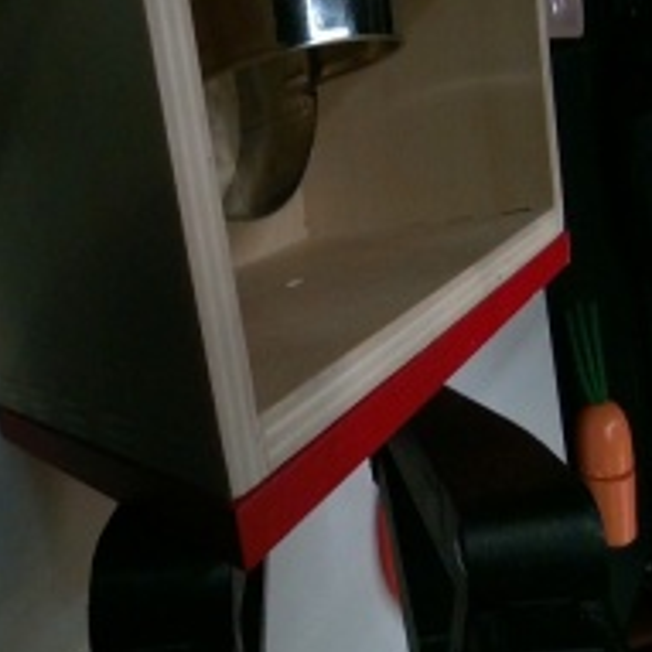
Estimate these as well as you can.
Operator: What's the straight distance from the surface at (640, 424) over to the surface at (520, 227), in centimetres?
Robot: About 44.0 centimetres.
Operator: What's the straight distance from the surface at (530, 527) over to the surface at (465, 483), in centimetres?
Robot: About 1.1 centimetres.
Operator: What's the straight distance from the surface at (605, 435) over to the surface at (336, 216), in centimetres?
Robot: About 26.9 centimetres.
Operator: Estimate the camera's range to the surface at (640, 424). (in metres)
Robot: About 0.480 metres.
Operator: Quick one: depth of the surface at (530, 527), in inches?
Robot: About 2.9 inches.
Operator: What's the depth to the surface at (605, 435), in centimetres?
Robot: About 34.8 centimetres.
